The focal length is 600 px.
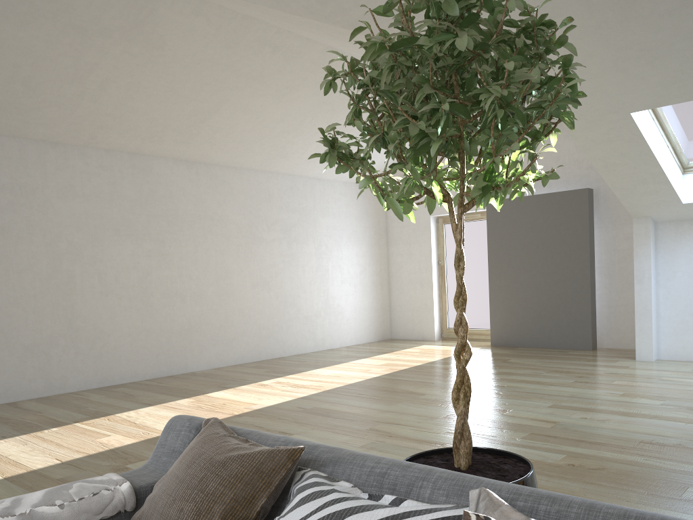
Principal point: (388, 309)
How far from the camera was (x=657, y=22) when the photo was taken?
4.23 metres

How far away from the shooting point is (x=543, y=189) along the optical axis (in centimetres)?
898

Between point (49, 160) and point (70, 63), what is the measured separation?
140 centimetres

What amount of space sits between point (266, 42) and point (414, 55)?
212 inches

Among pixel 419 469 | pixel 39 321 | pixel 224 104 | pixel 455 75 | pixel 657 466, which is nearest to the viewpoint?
pixel 419 469

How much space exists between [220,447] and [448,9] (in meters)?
1.25

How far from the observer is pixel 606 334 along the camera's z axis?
8524mm

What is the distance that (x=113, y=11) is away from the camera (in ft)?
17.0

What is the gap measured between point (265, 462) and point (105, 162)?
261 inches

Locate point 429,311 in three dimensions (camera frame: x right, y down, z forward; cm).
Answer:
(72, 2, 1048)

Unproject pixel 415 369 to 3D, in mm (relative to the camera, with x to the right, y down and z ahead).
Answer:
(331, 727, 7340)

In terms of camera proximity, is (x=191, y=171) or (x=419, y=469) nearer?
(x=419, y=469)

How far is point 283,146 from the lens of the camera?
27.3 feet

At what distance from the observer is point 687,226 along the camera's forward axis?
22.9ft

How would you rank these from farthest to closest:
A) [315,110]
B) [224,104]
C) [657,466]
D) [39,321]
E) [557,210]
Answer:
[557,210] > [315,110] > [224,104] > [39,321] > [657,466]

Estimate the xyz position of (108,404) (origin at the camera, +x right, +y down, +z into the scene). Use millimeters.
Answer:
(-2763, 936, 5939)

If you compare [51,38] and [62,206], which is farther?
[62,206]

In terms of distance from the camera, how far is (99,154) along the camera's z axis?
698 cm

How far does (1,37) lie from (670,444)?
6.07 m

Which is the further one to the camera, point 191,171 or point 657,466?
point 191,171

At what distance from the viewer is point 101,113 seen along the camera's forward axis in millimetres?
6393

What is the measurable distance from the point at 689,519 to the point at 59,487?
2.52m

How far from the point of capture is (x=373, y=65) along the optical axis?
1.68 metres
